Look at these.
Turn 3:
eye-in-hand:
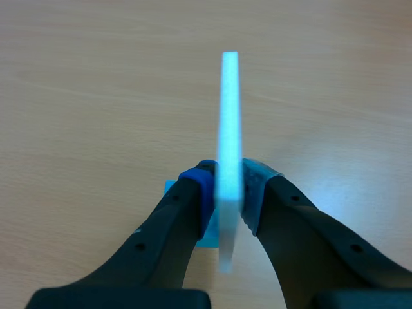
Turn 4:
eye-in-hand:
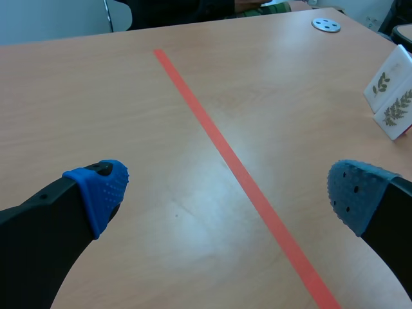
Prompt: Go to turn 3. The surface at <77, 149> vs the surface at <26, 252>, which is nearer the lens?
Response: The surface at <26, 252>

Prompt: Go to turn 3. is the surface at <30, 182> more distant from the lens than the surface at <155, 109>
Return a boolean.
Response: False

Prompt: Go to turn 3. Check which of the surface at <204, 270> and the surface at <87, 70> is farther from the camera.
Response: The surface at <87, 70>

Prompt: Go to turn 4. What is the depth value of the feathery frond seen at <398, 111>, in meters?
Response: Around 0.376 meters

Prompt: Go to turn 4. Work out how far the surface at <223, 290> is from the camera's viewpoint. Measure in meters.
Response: Around 0.239 meters

